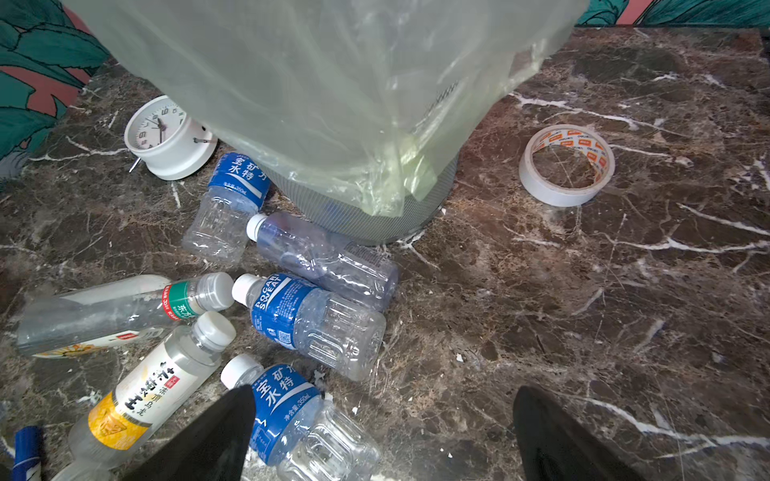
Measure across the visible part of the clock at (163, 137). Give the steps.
Actual size ~ 12.1 cm
Edges: (134, 113), (200, 167)
Apparent size = sqrt((200 - 134)**2 + (167 - 113)**2) = 85 px
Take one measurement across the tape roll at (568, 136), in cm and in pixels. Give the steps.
Actual size ~ 9.7 cm
Edges: (547, 203), (585, 128)
Apparent size = sqrt((585 - 547)**2 + (203 - 128)**2) = 84 px
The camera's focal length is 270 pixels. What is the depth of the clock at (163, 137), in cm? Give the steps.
Distance = focal length * actual size / apparent size = 270 * 12.1 / 85 = 38.4 cm
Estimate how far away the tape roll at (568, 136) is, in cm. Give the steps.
Distance = focal length * actual size / apparent size = 270 * 9.7 / 84 = 31.2 cm
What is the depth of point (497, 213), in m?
0.319
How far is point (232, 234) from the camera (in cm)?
33.0
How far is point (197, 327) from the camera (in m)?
0.276
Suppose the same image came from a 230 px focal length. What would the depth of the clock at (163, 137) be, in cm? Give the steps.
Distance = focal length * actual size / apparent size = 230 * 12.1 / 85 = 32.7 cm
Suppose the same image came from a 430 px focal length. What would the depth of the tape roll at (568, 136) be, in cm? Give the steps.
Distance = focal length * actual size / apparent size = 430 * 9.7 / 84 = 49.7 cm
